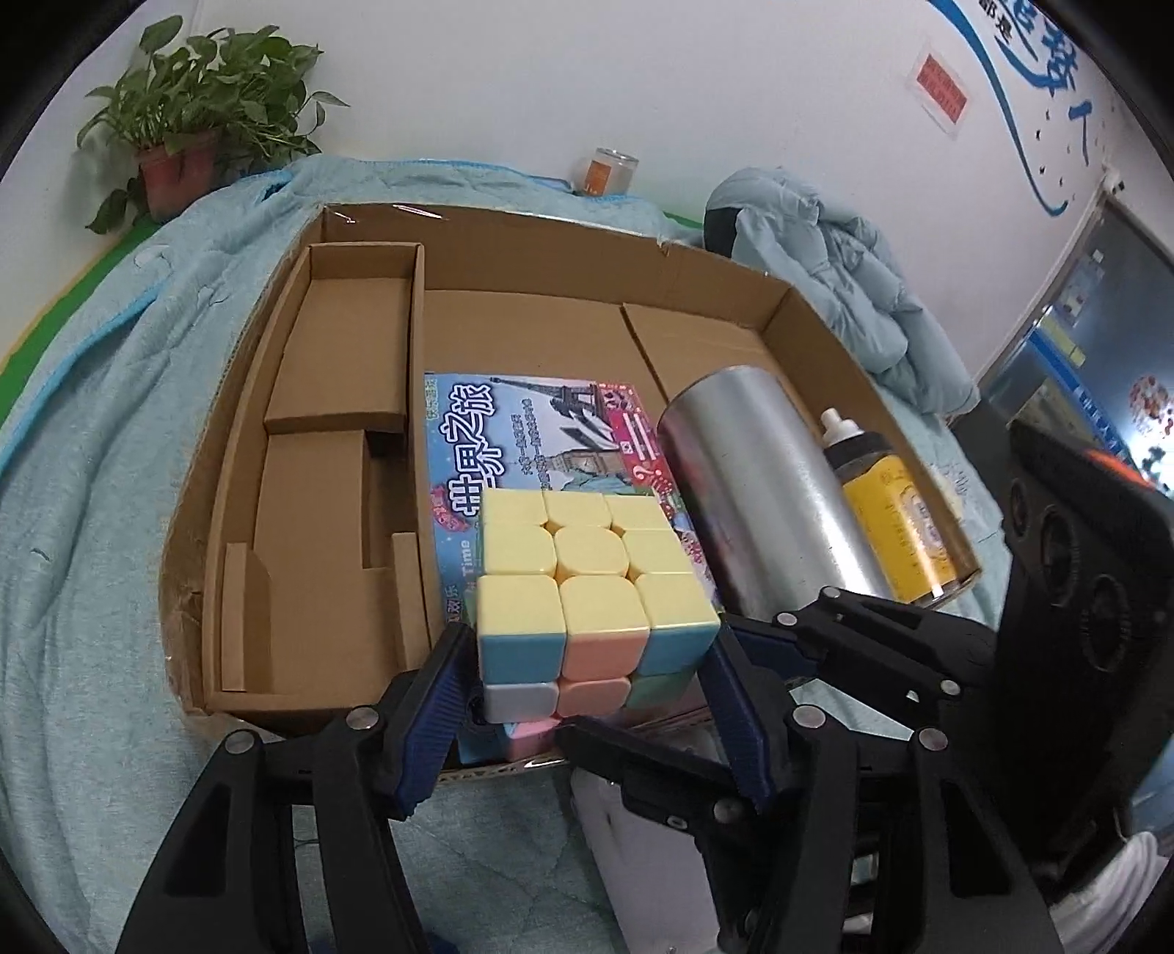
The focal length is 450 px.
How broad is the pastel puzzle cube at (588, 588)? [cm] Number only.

1.8

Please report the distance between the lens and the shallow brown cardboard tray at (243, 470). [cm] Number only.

14.2

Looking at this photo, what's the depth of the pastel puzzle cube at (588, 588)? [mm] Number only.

103

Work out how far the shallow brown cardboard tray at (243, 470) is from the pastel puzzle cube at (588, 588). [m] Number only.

0.148

